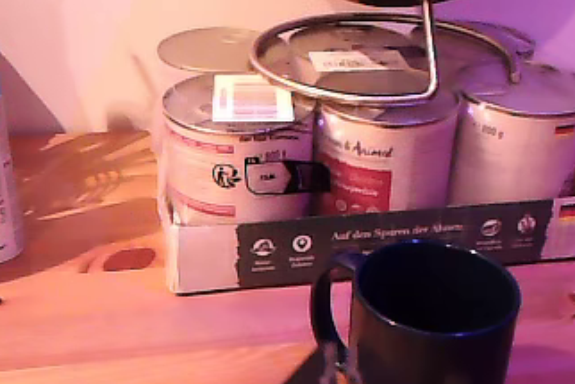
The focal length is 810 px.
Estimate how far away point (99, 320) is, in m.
0.512
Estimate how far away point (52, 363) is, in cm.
47.8
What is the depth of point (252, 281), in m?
0.542
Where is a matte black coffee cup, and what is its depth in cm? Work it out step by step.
Location: (434, 311)
Opposite edges: (334, 256), (506, 368)
Apparent span = sqrt((506 - 334)**2 + (368 - 256)**2) = 205 px
Real span ~ 10.7 cm
Depth = focal length * real span / apparent span = 810 * 10.7 / 205 = 42.3 cm
